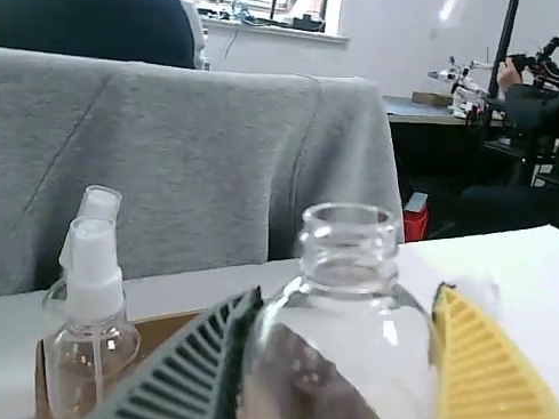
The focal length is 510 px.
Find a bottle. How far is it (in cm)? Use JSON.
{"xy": [342, 357], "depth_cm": 9.8}
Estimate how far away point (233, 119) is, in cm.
46.3
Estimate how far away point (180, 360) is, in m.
0.093
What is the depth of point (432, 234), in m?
2.376
